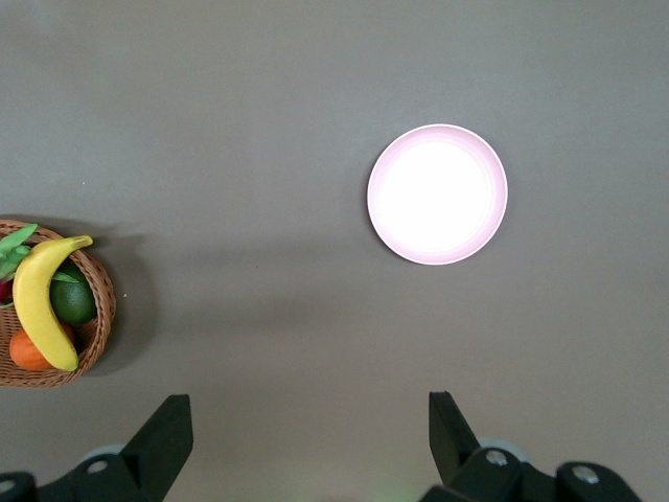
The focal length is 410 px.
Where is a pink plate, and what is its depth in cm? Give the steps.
Location: (437, 190)
Edges: (437, 124), (437, 264)
Size in pixels = 264 - 124 = 140 px
True size ≈ 19.6 cm
Depth = focal length · true size / size in pixels = 410 · 19.6 / 140 = 57.4 cm
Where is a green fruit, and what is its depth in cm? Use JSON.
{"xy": [73, 300], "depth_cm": 55.1}
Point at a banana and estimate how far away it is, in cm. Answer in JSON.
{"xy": [38, 267], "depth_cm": 51.0}
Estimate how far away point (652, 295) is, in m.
0.607
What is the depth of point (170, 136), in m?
0.585
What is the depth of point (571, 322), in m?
0.617
